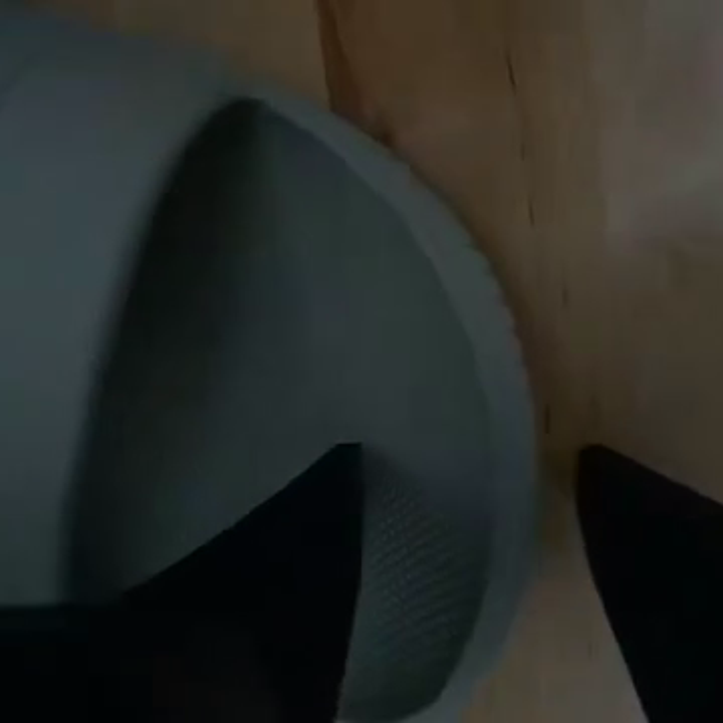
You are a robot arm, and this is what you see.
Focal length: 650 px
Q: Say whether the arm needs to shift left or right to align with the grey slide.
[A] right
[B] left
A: [B] left
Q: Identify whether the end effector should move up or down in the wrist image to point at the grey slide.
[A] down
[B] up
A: [B] up
